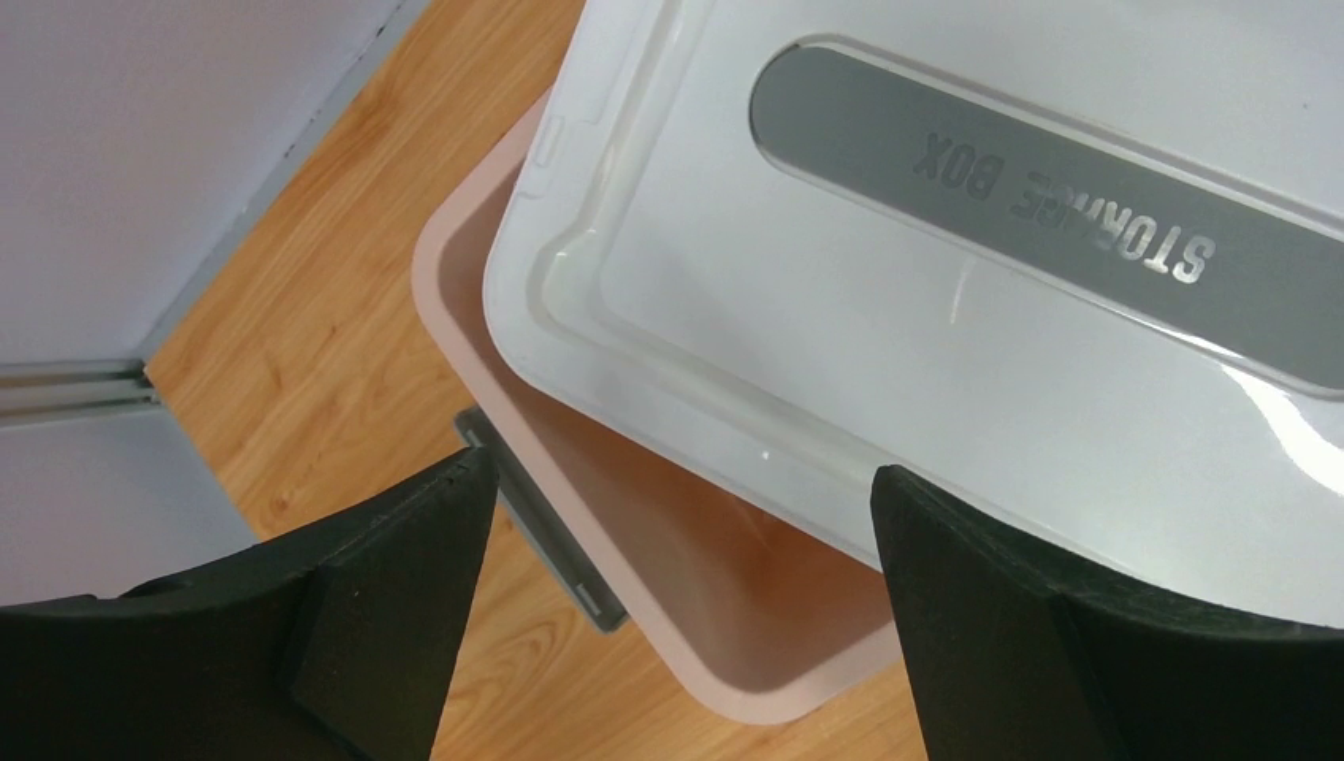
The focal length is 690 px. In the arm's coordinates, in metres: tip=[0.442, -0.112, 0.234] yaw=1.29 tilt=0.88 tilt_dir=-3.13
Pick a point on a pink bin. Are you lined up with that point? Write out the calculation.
Pink bin: at (758, 609)
Where the gripper would land, going straight down: (741, 445)
Error right in the picture ≈ -0.009 m (measured parallel to the ground, though from here the point appears right of the landing spot)
Error up in the picture ≈ -0.073 m
Picture right, in the arm's axes = (cos(yaw), sin(yaw)) = (cos(1.29), sin(1.29)) = (0.277, 0.961)
Picture up, in the arm's axes = (-sin(yaw), cos(yaw)) = (-0.961, 0.277)
Move = error right · picture right + error up · picture up = -0.009 · (0.277, 0.961) + (-0.073) · (-0.961, 0.277) = (0.068, -0.029) m
Goal = tip + move = (0.442, -0.112) + (0.068, -0.029) = (0.510, -0.141) m
Length of the move = √(0.068² + (-0.029)²) = 0.074 m
Lined up (within 0.02 m)? 0.074 ≥ 0.02, so no
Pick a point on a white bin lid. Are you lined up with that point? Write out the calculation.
White bin lid: at (921, 233)
Where the gripper would land, going straight down: (741, 445)
Error right in the picture ≈ 0.048 m
Error up in the picture ≈ 0.058 m
Picture right, in the arm's axes = (cos(yaw), sin(yaw)) = (cos(1.29), sin(1.29)) = (0.277, 0.961)
Picture up, in the arm's axes = (-sin(yaw), cos(yaw)) = (-0.961, 0.277)
Move = error right · picture right + error up · picture up = 0.048 · (0.277, 0.961) + 0.058 · (-0.961, 0.277) = (-0.042, 0.062) m
Goal = tip + move = (0.442, -0.112) + (-0.042, 0.062) = (0.400, -0.050) m
Length of the move = √((-0.042)² + 0.062²) = 0.075 m
Lined up (within 0.02 m)? 0.075 ≥ 0.02, so no
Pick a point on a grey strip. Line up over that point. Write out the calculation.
Grey strip: at (1173, 254)
Where the gripper would land, going straight down: (741, 445)
Error right in the picture ≈ 0.106 m
Error up in the picture ≈ 0.052 m
Picture right, in the arm's axes = (cos(yaw), sin(yaw)) = (cos(1.29), sin(1.29)) = (0.277, 0.961)
Picture up, in the arm's axes = (-sin(yaw), cos(yaw)) = (-0.961, 0.277)
Move = error right · picture right + error up · picture up = 0.106 · (0.277, 0.961) + 0.052 · (-0.961, 0.277) = (-0.021, 0.116) m
Goal = tip + move = (0.442, -0.112) + (-0.021, 0.116) = (0.421, 0.004) m
Length of the move = √((-0.021)² + 0.116²) = 0.118 m
Lined up to begin with (within 0.02 m)? 0.118 ≥ 0.02, so no
